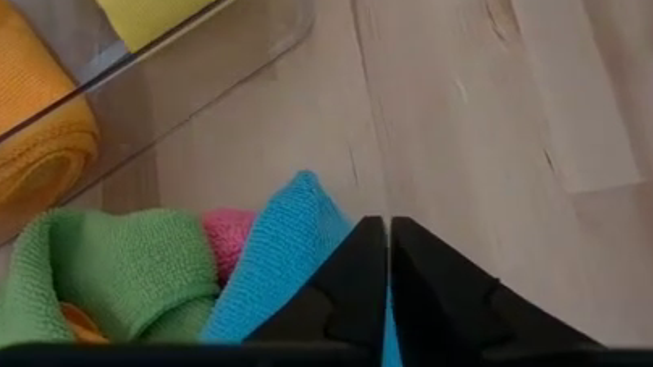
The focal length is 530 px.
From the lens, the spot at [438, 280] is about 0.08m away.
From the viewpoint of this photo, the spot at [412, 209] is 0.26m away.
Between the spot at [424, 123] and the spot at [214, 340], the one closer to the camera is the spot at [214, 340].
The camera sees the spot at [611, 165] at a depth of 0.26m.
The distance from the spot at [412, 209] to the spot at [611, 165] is 0.11m.
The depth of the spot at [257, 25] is 0.28m.
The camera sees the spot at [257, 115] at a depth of 0.27m.
